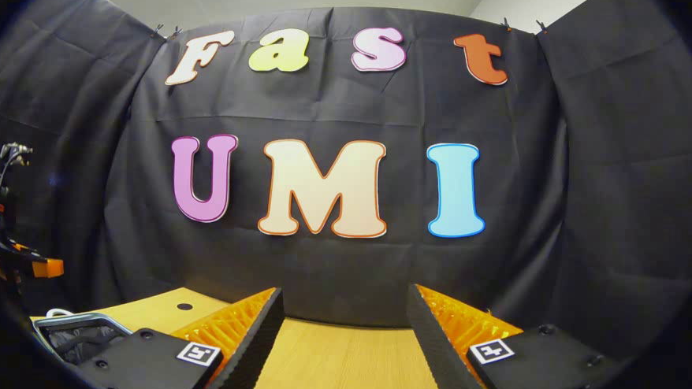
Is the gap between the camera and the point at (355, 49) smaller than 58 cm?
no

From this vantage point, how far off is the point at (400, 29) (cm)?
76.2 cm

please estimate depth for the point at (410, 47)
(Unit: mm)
752 mm

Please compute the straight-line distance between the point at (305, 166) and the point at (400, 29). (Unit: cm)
71.1 cm

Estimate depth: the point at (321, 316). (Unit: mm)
695 mm

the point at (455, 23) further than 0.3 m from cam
yes

